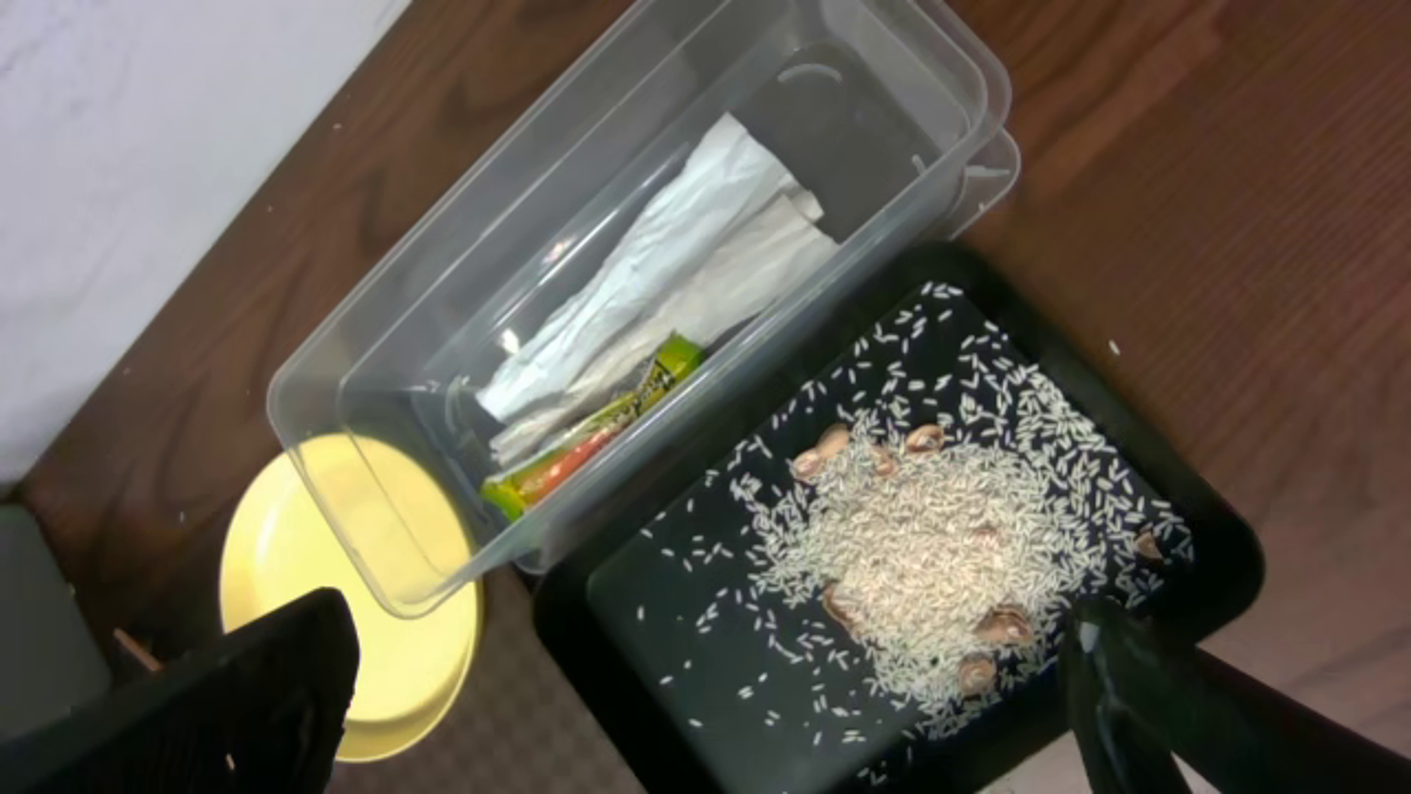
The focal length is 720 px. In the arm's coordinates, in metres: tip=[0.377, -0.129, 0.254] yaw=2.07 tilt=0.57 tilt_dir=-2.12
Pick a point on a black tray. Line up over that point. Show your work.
Black tray: at (737, 753)
Going straight down, the gripper lands at: (869, 499)
Offset right in the image ≈ -0.065 m
Offset up in the image ≈ -0.128 m
Image right, in the arm's axes = (cos(yaw), sin(yaw)) = (cos(2.07), sin(2.07)) = (-0.479, 0.878)
Image up, in the arm's axes = (-sin(yaw), cos(yaw)) = (-0.878, -0.479)
Move = offset right × image right + offset up × image up = -0.065 × (-0.479, 0.878) + (-0.128) × (-0.878, -0.479) = (0.144, 0.004) m
Target = tip + move = (0.377, -0.129) + (0.144, 0.004) = (0.521, -0.125) m
Length of the move = √(0.144² + 0.004²) = 0.144 m
Lined up before moving (within 0.02 m)? 0.144 ≥ 0.02, so no
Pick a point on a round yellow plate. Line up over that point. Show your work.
Round yellow plate: at (287, 561)
Going straight down, the gripper lands at: (869, 499)
Offset right in the image ≈ -0.355 m
Offset up in the image ≈ -0.049 m
Image right, in the arm's axes = (cos(yaw), sin(yaw)) = (cos(2.07), sin(2.07)) = (-0.479, 0.878)
Image up, in the arm's axes = (-sin(yaw), cos(yaw)) = (-0.878, -0.479)
Move = offset right × image right + offset up × image up = -0.355 × (-0.479, 0.878) + (-0.049) × (-0.878, -0.479) = (0.213, -0.288) m
Target = tip + move = (0.377, -0.129) + (0.213, -0.288) = (0.590, -0.417) m
Length of the move = √(0.213² + (-0.288)²) = 0.358 m
Lined up before moving (within 0.02 m)? 0.358 ≥ 0.02, so no
